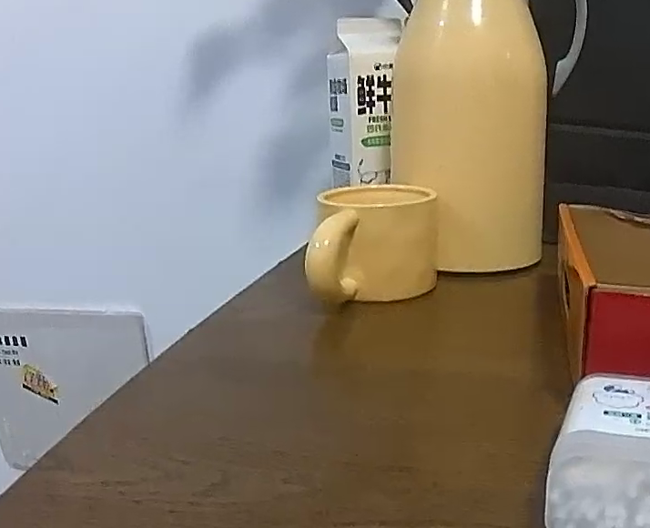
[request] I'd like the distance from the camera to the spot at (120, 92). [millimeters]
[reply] 962 mm.
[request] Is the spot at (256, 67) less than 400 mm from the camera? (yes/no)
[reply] No.
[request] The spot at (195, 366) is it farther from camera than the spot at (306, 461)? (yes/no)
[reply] Yes.
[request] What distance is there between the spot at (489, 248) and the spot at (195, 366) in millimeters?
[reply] 275 mm.
